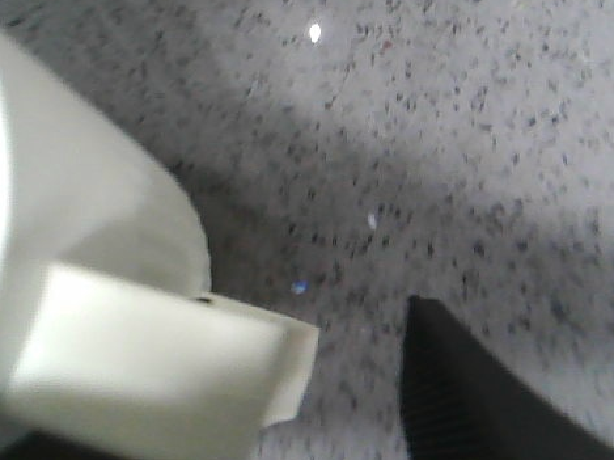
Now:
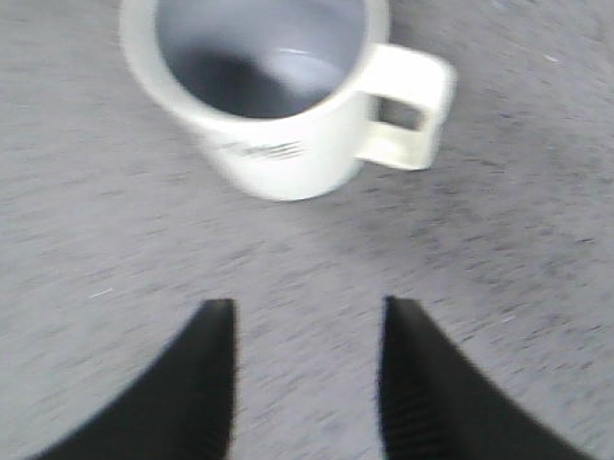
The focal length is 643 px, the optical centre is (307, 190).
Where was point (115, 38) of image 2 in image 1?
out of view
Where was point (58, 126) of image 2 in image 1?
out of view
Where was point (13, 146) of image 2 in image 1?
out of view
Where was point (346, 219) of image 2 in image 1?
out of view
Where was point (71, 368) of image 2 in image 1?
out of view
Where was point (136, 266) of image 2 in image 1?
out of view
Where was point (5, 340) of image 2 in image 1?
out of view
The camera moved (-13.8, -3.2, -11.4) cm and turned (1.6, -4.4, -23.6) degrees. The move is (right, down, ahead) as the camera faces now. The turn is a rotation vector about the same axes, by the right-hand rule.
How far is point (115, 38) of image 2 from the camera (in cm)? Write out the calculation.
In image 1: out of view, so can't triangulate
Estimated depth ≈ 33.0 cm
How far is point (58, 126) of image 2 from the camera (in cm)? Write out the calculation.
In image 1: out of view, so can't triangulate
Estimated depth ≈ 32.0 cm
